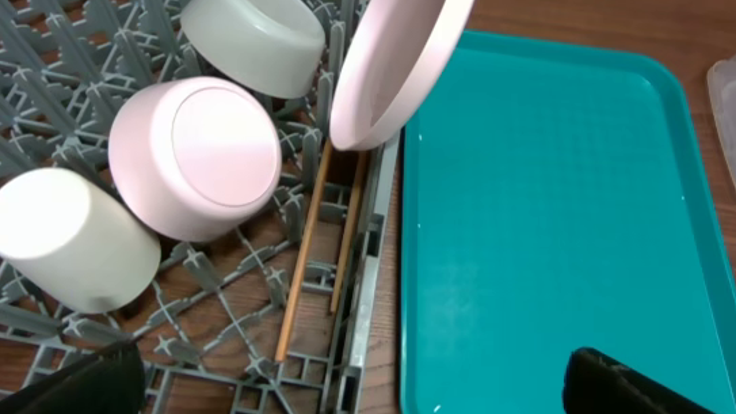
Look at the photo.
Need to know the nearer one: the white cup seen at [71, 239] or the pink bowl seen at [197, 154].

Pretty sure it's the white cup.

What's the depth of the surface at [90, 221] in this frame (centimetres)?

24.5 cm.

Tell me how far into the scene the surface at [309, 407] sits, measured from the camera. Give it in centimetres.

Around 32.6 cm.

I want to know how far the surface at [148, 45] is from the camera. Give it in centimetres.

40.4 cm from the camera.

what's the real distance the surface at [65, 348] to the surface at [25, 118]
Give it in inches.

It comes to 8.0 in.

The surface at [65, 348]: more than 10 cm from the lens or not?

yes

